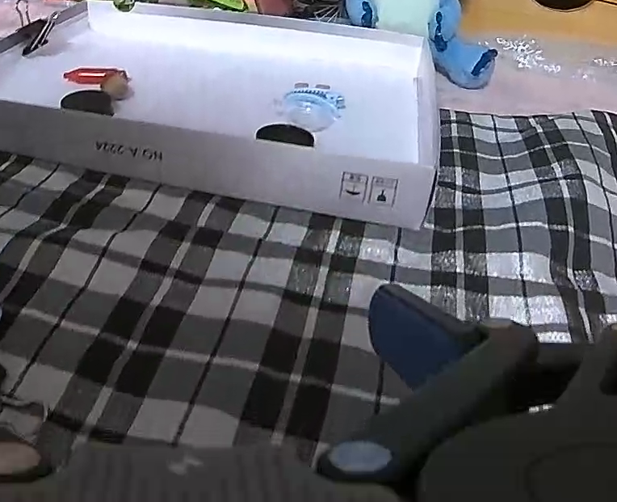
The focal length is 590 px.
> The pale blue clip at (x=311, y=103) closer than 70 cm to the lens?
1: No
2: Yes
2
> Say the depth of point (x=346, y=314).
1: 14 cm
2: 24 cm
2
> How far is the brown bead at (x=119, y=88) from me, looking through this camera?
1: 67 cm
2: 36 cm
2
